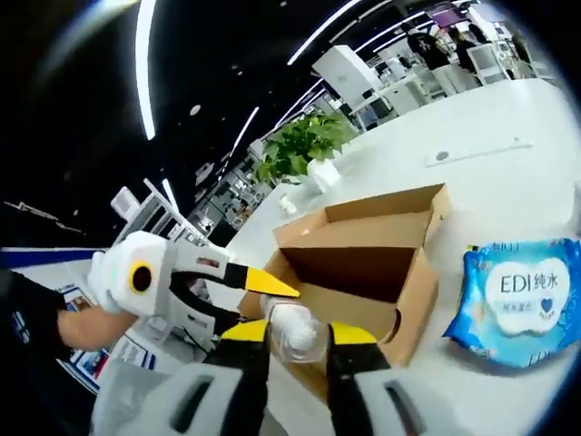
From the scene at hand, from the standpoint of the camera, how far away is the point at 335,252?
0.262 metres

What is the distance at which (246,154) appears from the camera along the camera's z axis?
577.3 cm

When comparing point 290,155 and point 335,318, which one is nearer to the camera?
point 335,318

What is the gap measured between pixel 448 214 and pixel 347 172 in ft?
1.666

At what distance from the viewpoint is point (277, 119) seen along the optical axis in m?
5.492

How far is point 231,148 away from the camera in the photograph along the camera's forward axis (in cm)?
536.1

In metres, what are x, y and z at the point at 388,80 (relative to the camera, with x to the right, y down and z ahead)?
(2.178, -3.700, 3.119)

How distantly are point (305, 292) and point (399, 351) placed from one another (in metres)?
0.259

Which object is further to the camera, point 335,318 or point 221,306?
point 221,306

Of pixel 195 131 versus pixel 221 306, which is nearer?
pixel 221 306

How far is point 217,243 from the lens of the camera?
8.494 ft

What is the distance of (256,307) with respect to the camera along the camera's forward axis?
34.7cm

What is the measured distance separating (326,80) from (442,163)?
18.009 feet

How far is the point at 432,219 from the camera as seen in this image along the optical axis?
15.8 centimetres

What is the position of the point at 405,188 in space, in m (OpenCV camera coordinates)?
(0.233, -0.099, 0.365)

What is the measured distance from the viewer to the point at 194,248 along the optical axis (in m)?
0.174

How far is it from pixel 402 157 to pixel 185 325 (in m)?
0.598

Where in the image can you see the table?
(508, 195)
